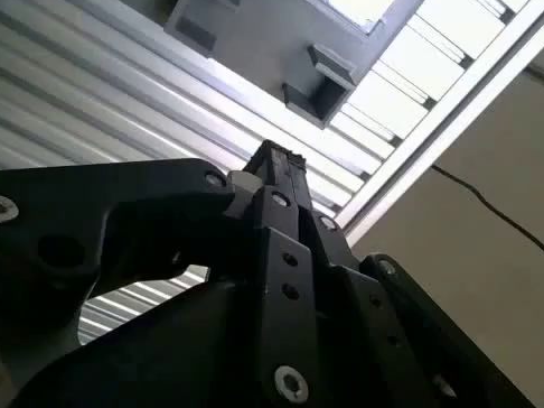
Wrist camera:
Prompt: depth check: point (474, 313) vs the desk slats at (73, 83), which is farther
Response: point (474, 313)

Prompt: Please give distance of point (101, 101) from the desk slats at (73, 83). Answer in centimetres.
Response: roughly 2.4 centimetres

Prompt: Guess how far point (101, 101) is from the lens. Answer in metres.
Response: roughly 0.338 metres

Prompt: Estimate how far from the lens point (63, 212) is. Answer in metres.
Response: roughly 0.076 metres

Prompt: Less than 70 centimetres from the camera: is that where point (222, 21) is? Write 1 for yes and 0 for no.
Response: 1

